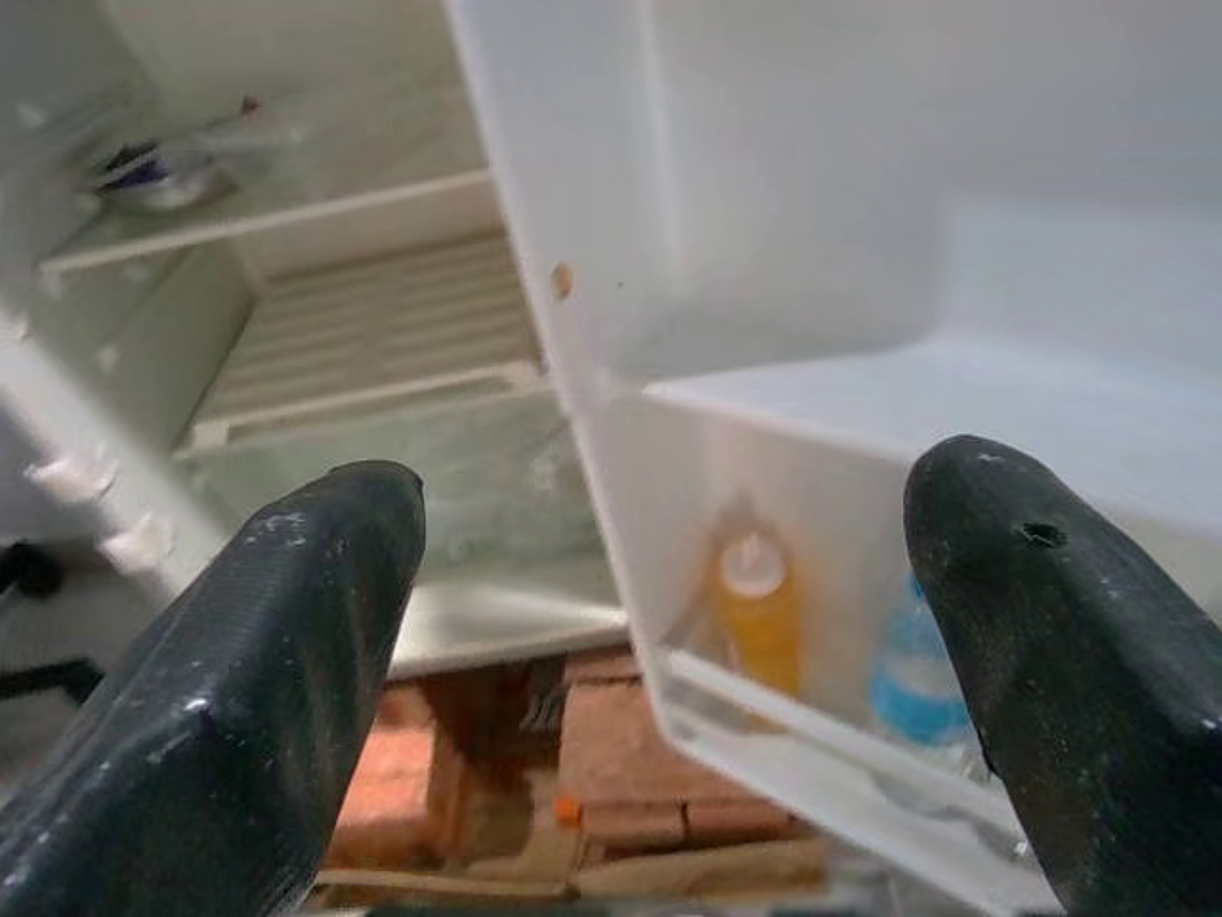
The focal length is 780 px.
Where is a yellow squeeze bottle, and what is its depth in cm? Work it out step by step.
Location: (757, 600)
Edge pixels: (724, 630), (801, 604)
Size in the image = √((801 - 724)² + (630 - 604)²) = 81 px
Actual size ≈ 5.2 cm
Distance from the camera = focal length · actual size / size in the image = 780 · 5.2 / 81 = 50.1 cm
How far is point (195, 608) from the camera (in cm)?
6.3
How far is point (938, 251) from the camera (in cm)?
30.1
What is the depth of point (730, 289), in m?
0.365
